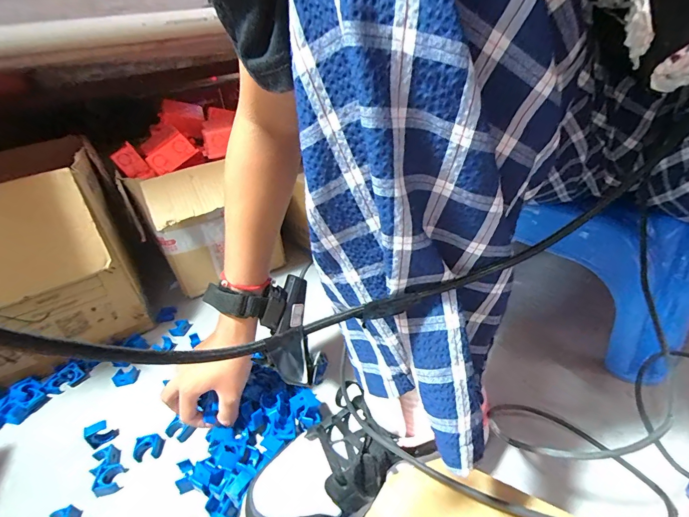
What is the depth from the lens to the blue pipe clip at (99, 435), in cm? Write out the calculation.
Edge pixels: (89, 444), (117, 429)
True size parallel to the image plane ≈ 3.9 cm
Size in pixels = √((117 - 89)² + (444 - 429)²) = 32 px
Focal length ≈ 360 px
Distance = focal length · true size / size in pixels = 360 · 3.9 / 32 = 43.9 cm
